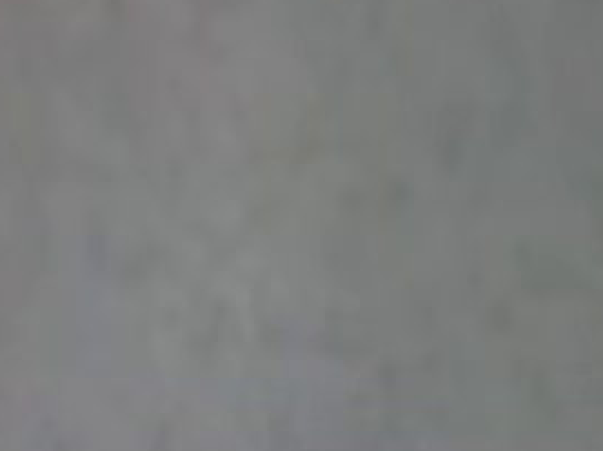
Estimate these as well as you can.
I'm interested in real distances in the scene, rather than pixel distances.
* **the spot at (145, 54) → the spot at (78, 214) length:** 9.0cm
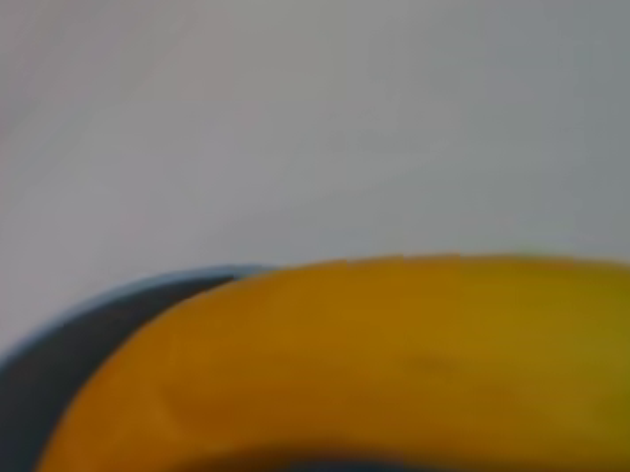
* **the spot at (213, 23) → the spot at (142, 243) length:** 9.4cm
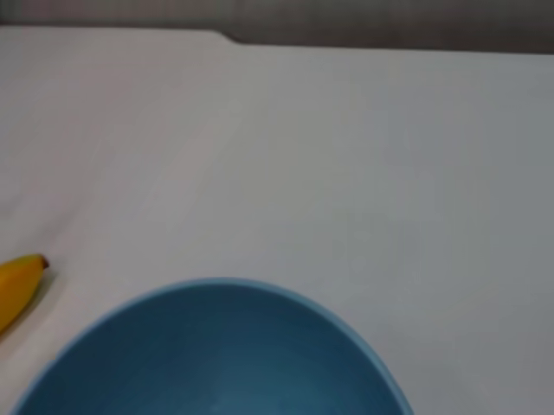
* **the spot at (430, 401) → the spot at (122, 252) length:** 23.5cm
